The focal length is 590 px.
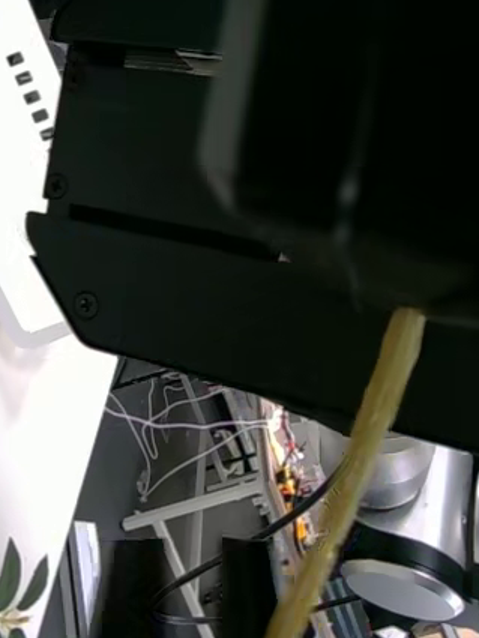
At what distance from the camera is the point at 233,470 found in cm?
429.2

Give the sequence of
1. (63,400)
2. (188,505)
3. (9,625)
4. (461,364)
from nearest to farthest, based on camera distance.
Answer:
(461,364) < (9,625) < (63,400) < (188,505)

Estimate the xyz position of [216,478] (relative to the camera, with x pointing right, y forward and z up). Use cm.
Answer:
(-15.9, 412.3, -107.6)

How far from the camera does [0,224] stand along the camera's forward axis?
667 mm

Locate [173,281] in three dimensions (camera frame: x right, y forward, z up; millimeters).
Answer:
(-9, 83, 5)

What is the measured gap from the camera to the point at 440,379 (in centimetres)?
7.6

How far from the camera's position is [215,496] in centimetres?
262.5

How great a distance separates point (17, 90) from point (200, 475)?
329.7 centimetres

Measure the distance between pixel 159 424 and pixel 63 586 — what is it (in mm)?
1553

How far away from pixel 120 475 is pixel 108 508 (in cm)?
26.0

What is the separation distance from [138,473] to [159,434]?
447 millimetres

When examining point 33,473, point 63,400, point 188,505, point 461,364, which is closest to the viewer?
point 461,364

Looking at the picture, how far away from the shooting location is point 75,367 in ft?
2.581

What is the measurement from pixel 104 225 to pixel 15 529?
0.523m

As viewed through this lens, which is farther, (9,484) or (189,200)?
(9,484)

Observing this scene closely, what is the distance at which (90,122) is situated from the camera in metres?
0.085

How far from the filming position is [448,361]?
2.97 inches

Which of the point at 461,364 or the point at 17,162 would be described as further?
the point at 17,162

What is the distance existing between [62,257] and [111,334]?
0.014 meters

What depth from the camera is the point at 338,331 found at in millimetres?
78

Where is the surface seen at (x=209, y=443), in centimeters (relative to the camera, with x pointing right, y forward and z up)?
(-21.1, 412.6, -84.7)

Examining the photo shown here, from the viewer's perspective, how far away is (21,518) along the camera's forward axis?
1.790 ft

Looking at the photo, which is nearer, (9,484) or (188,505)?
(9,484)
